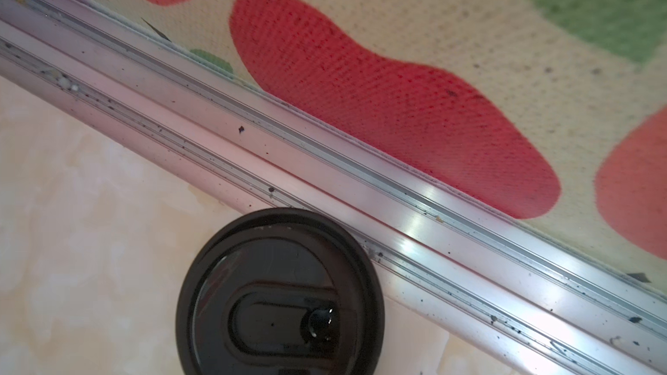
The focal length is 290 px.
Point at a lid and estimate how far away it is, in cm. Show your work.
Position in the image: (280, 315)
Edge pixels: (177, 338), (383, 303)
Size in the image = sqrt((383 - 177)**2 + (338 - 303)**2) = 209 px
True size ~ 8.7 cm
Depth = focal length * true size / size in the image = 290 * 8.7 / 209 = 12.1 cm
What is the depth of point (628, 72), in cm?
6.8
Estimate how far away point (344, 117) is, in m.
0.164
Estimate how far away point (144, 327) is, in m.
0.133
